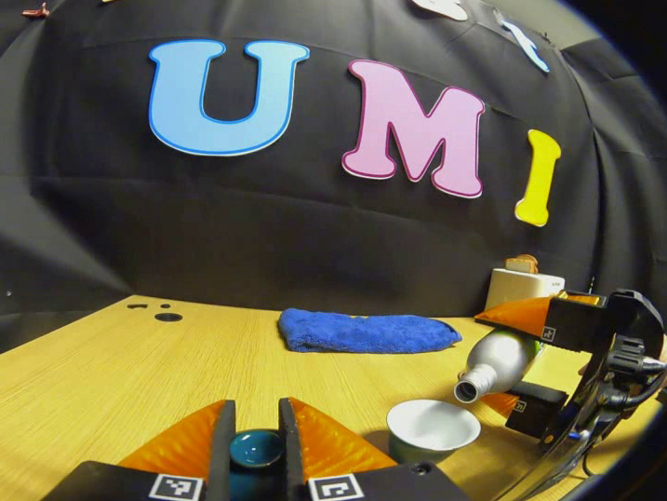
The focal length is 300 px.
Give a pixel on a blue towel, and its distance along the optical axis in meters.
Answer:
(366, 331), 0.494 meters

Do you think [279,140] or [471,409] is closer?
[471,409]

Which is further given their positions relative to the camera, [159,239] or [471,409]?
[159,239]

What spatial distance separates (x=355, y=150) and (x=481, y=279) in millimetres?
497

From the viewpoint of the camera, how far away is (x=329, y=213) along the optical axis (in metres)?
0.61

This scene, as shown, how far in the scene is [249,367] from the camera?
348mm

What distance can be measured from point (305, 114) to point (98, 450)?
0.66 metres

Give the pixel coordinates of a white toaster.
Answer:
[521,288]

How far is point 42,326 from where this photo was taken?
1.267 ft

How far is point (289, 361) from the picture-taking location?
0.39m

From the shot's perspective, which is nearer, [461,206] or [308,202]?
[308,202]

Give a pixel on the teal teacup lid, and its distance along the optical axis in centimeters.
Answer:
[257, 456], 8.4 centimeters

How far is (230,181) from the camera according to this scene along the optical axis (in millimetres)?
543

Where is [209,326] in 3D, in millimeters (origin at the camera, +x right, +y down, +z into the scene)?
(-220, 157, 489)

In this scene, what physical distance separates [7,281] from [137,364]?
1.517 feet

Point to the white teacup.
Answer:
[433,427]

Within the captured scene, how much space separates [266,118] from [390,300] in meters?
0.52

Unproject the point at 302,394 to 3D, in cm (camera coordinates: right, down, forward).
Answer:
(-2.6, 18.2, 29.9)

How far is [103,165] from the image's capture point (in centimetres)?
45.0

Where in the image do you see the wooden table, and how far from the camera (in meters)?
(83, 390), 0.181 meters

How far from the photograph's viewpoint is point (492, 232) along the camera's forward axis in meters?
0.71

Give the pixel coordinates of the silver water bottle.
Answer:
[497, 359]

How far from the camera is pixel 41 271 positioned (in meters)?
0.41
